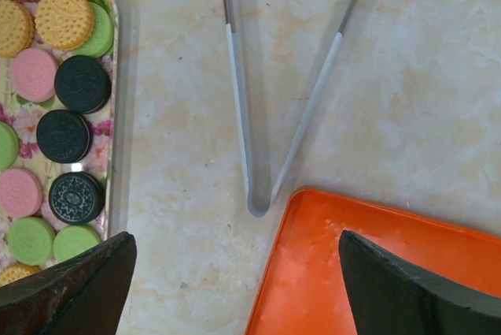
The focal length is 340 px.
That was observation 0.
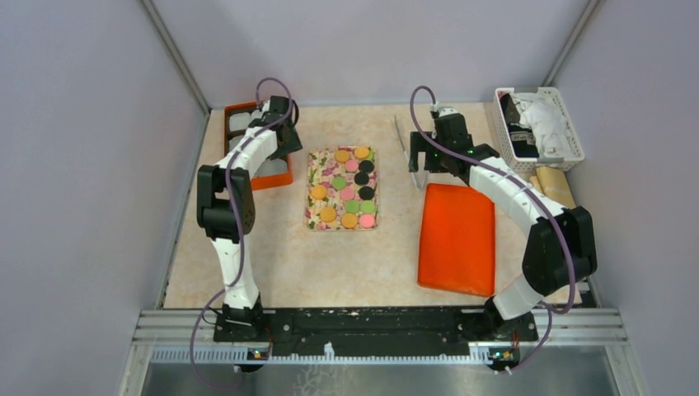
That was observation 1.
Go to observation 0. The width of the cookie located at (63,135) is 5 cm.
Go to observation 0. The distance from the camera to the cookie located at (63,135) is 28 cm.
